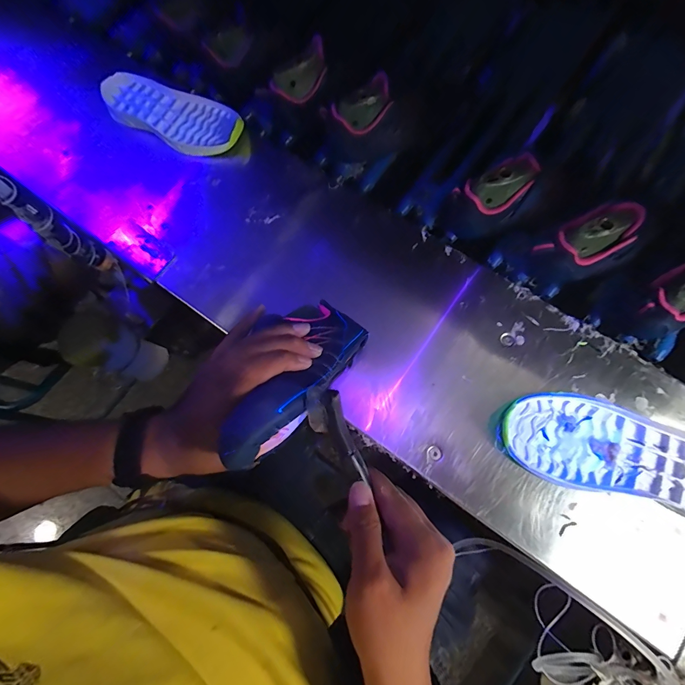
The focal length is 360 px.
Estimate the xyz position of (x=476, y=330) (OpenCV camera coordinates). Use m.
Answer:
(0.153, -0.013, 0.408)

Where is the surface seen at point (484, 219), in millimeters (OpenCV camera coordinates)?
(174, -151, 436)

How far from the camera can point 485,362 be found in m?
0.397

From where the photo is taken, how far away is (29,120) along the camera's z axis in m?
0.506

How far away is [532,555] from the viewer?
1.149 feet

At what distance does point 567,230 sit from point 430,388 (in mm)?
230

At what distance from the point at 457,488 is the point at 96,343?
479 mm

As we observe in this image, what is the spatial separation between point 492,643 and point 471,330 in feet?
3.159

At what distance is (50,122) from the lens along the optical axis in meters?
0.508

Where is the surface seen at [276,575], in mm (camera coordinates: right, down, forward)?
(-58, 207, 316)

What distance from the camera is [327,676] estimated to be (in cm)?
28.3

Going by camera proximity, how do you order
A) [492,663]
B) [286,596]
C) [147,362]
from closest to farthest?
[286,596], [147,362], [492,663]

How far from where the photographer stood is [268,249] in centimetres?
45.0

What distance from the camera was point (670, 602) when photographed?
1.104 ft

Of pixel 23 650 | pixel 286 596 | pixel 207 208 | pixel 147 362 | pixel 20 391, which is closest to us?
pixel 23 650

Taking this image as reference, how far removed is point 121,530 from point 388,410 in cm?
27.1

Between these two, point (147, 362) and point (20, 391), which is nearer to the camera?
point (147, 362)

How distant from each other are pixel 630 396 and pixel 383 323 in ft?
0.899

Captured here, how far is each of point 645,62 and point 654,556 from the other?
26.59 inches

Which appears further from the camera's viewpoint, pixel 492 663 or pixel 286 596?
pixel 492 663

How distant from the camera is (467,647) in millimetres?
921

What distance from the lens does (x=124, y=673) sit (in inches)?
7.76

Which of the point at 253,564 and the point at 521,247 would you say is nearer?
the point at 253,564
